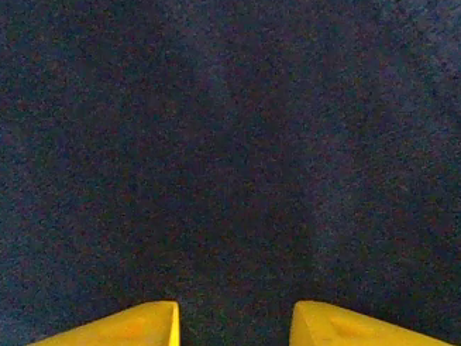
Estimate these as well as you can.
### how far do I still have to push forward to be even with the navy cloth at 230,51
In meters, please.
~0.010 meters

